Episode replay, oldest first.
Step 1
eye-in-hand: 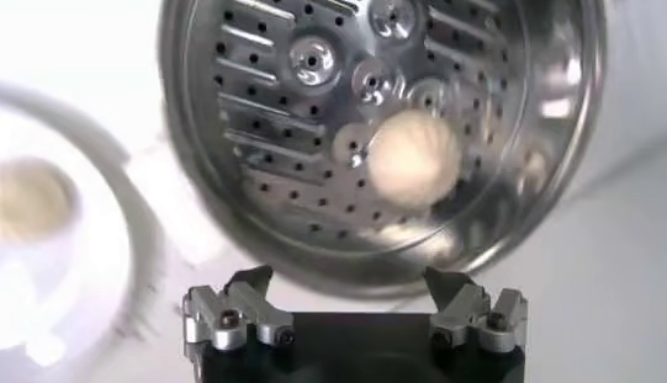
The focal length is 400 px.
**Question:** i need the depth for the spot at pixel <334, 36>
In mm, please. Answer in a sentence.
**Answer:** The z-distance from the camera to the spot at pixel <334, 36> is 310mm.

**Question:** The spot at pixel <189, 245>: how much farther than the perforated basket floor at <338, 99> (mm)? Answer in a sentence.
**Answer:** How much farther the spot at pixel <189, 245> is than the perforated basket floor at <338, 99> from the camera: 137mm.

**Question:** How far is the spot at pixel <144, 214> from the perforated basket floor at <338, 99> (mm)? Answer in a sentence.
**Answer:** The perforated basket floor at <338, 99> lies at a distance from the spot at pixel <144, 214> of about 260mm.

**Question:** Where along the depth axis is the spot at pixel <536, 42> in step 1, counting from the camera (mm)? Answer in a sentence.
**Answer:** By my estimate, the spot at pixel <536, 42> in step 1 is 325mm from the camera.

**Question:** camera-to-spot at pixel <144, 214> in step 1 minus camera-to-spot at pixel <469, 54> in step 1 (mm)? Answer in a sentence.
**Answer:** The difference in camera distance, the spot at pixel <144, 214> in step 1 minus the spot at pixel <469, 54> in step 1, is 101mm.

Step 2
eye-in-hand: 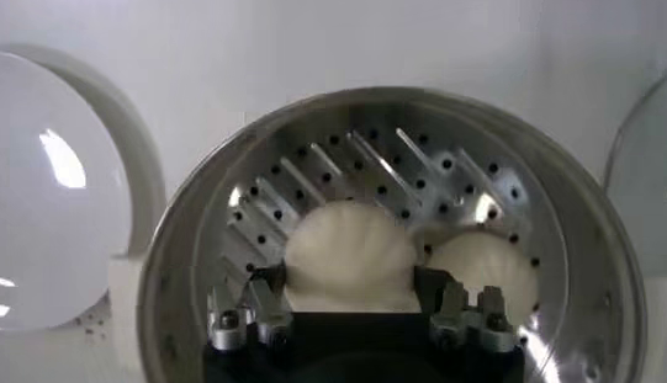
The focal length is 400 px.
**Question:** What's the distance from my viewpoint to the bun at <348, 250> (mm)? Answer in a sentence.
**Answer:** Relative to the camera, the bun at <348, 250> sits at a depth of 216mm.

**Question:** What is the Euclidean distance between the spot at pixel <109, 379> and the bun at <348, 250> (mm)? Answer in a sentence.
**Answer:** The estimated distance from the bun at <348, 250> to the spot at pixel <109, 379> is 464mm.

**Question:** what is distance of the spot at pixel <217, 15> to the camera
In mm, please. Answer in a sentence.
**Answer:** The distance from the camera to the spot at pixel <217, 15> is 409mm.

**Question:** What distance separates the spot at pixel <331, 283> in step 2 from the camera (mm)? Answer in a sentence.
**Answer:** In camera coordinates, the spot at pixel <331, 283> in step 2 has a depth of 214mm.

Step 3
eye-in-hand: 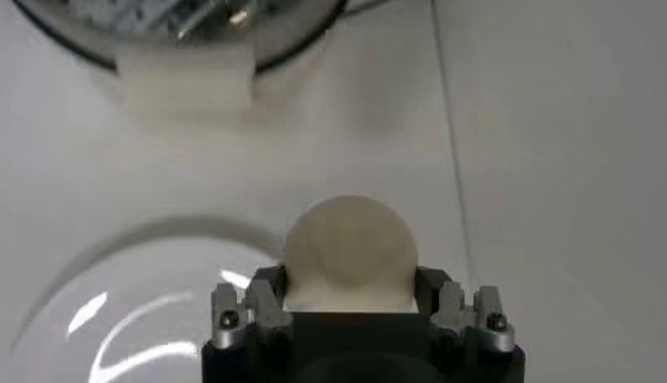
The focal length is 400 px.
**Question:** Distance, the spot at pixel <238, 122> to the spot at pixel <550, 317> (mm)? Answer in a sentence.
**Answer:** The spot at pixel <238, 122> and the spot at pixel <550, 317> are 363mm apart.

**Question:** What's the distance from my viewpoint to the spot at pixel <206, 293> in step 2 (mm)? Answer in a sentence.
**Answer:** The depth of the spot at pixel <206, 293> in step 2 is 312mm.

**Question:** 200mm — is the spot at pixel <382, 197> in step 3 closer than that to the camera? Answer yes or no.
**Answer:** No.

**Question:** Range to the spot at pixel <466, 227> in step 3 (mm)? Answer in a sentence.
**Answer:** The spot at pixel <466, 227> in step 3 has a depth from the camera of 484mm.

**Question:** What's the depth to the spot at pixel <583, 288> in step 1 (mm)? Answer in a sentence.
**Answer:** The camera is separated from the spot at pixel <583, 288> in step 1 by 460mm.

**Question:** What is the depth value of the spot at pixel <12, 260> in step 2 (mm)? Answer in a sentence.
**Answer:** The spot at pixel <12, 260> in step 2 appears at a camera distance of 475mm.

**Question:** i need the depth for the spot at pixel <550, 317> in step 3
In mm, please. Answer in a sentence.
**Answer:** Looking through the camera, the spot at pixel <550, 317> in step 3 is about 358mm away.

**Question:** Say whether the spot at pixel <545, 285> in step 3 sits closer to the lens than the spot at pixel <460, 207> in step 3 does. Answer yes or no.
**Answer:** Yes.

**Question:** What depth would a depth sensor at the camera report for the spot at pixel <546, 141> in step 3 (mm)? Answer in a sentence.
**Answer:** The spot at pixel <546, 141> in step 3 has a depth from the camera of 351mm.

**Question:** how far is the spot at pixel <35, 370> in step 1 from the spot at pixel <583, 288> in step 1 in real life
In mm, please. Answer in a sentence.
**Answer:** The actual distance between the spot at pixel <583, 288> in step 1 and the spot at pixel <35, 370> in step 1 is close to 614mm.

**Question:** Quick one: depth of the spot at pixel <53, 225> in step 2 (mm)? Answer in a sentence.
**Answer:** Measured from the camera, the spot at pixel <53, 225> in step 2 is 463mm away.

